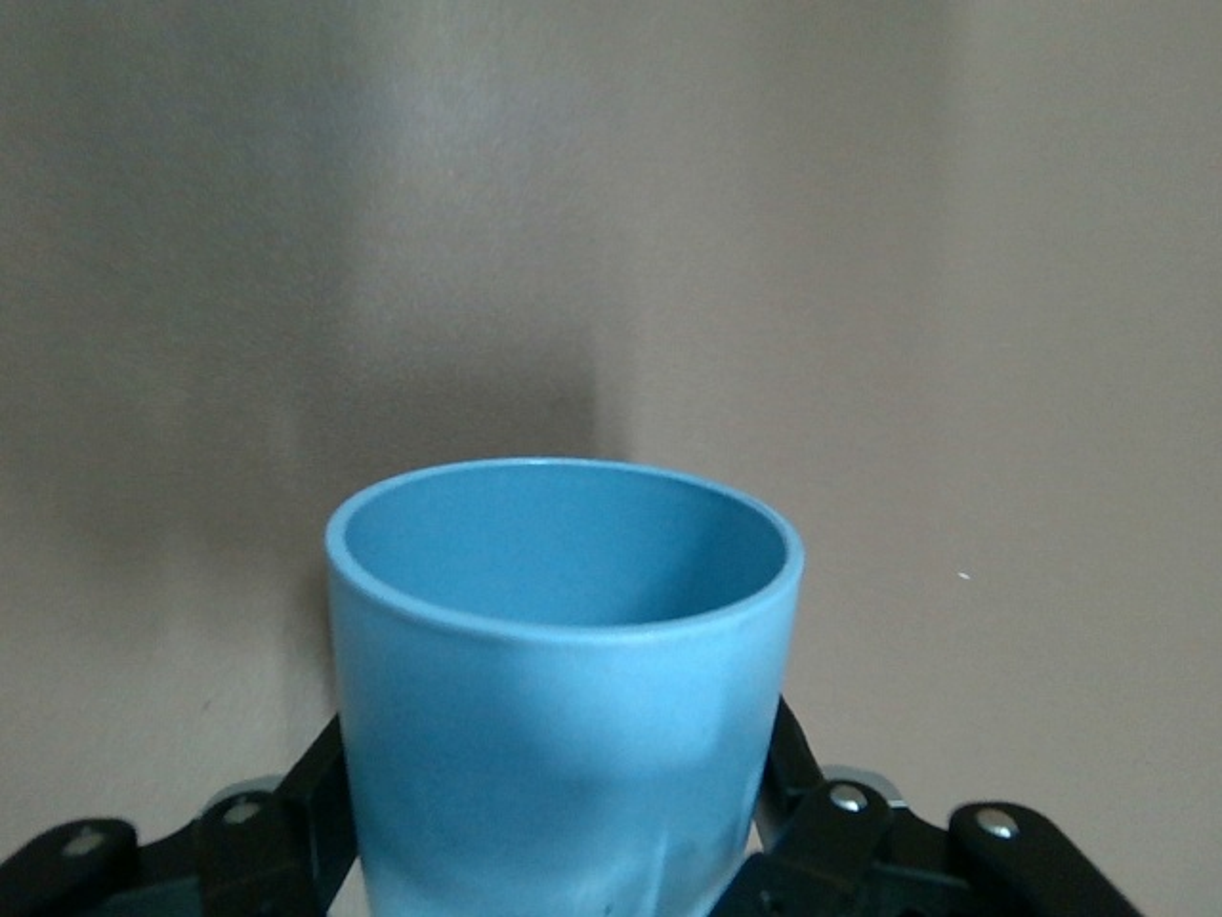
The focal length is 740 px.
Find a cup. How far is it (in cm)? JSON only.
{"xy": [558, 717], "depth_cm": 10.0}
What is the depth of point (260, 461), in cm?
17.1
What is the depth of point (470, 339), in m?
0.185
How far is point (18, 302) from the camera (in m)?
0.156
